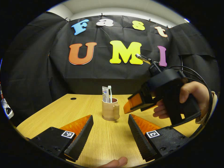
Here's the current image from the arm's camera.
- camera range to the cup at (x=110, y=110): 308mm
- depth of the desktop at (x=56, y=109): 345mm
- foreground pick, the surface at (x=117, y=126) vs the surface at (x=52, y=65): the surface at (x=117, y=126)
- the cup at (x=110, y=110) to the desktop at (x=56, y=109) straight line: 343mm
